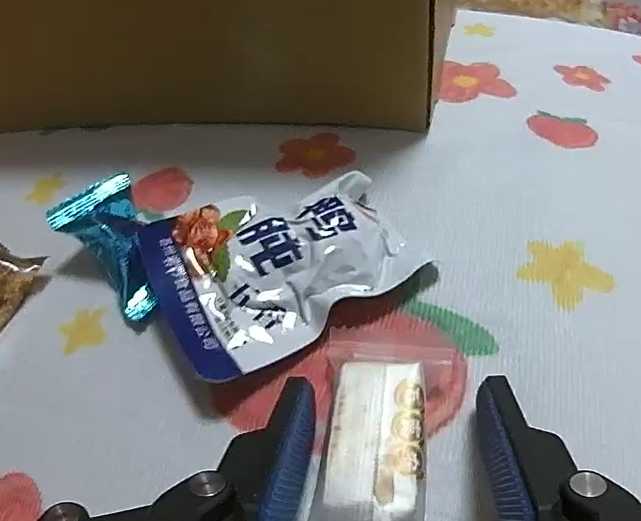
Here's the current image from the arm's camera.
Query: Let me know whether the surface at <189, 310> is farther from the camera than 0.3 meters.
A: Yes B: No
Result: B: No
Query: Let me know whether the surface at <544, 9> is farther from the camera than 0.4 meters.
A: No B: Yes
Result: B: Yes
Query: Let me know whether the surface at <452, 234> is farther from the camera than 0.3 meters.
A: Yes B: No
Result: B: No
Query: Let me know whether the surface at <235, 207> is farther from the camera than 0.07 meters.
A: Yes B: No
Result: A: Yes
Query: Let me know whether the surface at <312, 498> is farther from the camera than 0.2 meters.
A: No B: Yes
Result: A: No
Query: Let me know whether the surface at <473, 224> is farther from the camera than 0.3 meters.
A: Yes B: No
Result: B: No
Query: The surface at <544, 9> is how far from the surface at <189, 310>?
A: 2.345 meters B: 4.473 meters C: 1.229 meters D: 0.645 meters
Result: C: 1.229 meters
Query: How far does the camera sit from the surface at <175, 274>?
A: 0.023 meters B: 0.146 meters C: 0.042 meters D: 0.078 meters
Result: B: 0.146 meters
